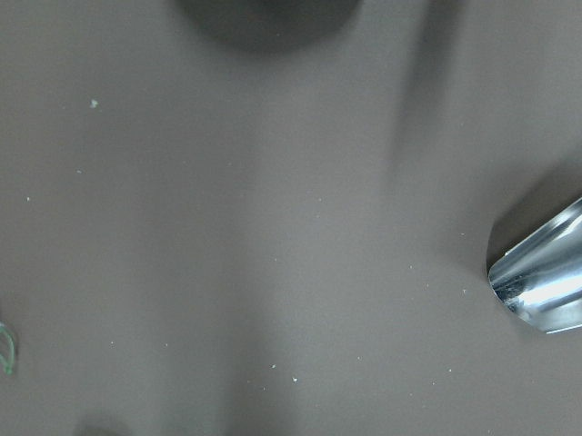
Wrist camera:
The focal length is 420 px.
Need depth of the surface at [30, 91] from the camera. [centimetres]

29.0 centimetres

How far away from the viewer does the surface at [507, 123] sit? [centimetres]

29.3 centimetres

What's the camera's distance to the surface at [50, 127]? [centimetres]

29.4 centimetres

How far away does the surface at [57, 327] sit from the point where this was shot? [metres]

0.317 metres

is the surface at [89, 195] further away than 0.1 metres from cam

yes

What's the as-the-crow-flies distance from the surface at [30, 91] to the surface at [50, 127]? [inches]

1.1 inches

